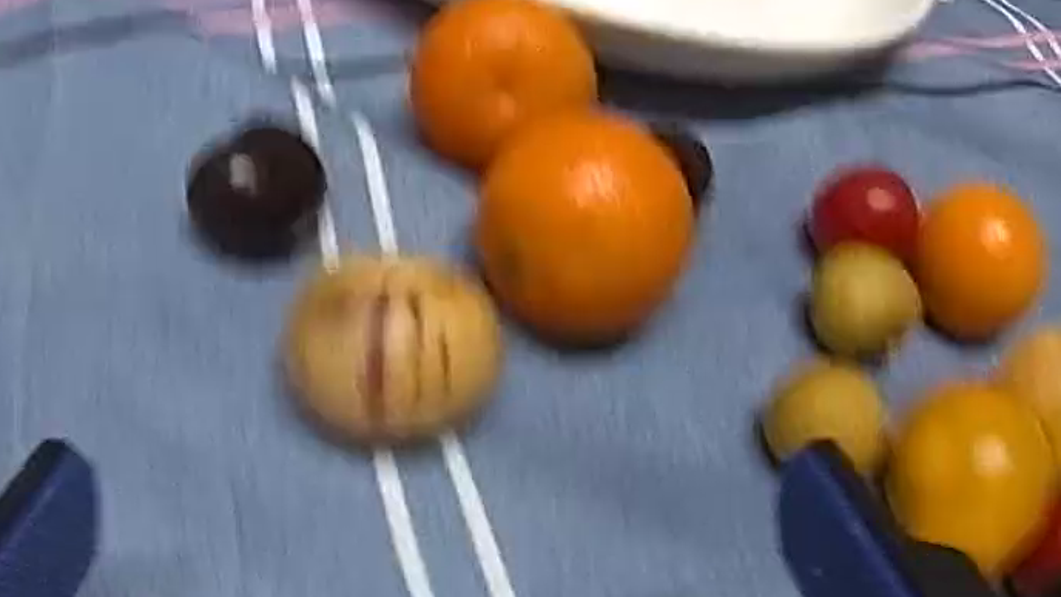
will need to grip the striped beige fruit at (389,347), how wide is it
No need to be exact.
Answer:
Just about 4 cm.
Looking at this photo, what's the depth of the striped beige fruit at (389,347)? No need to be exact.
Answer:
Estimated at 15 cm.
